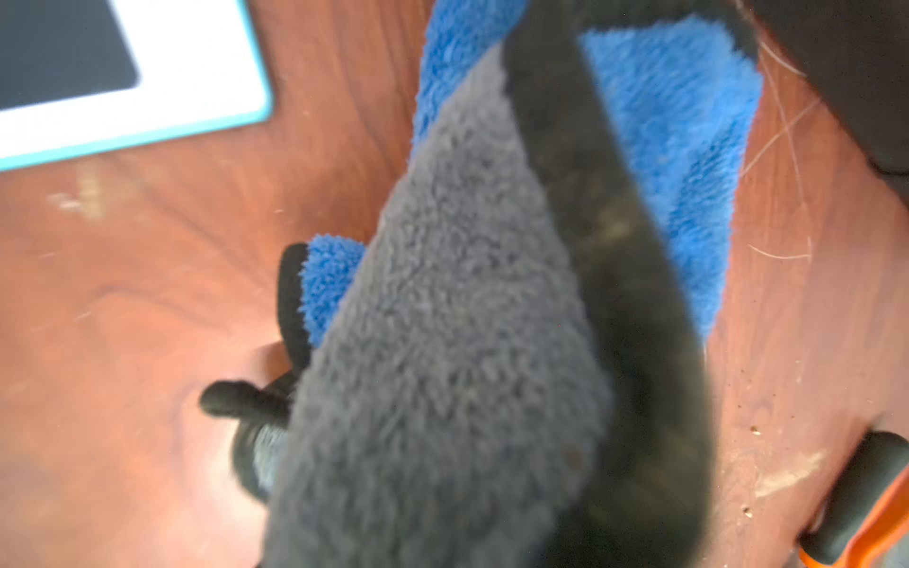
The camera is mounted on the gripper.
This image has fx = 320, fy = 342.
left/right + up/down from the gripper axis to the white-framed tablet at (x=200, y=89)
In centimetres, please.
Left by 6.9 cm and up by 9.3 cm
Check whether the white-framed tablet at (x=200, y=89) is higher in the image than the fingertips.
Yes
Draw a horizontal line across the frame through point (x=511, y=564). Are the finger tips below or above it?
Above
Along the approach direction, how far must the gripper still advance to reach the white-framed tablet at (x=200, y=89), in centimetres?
3.8 cm
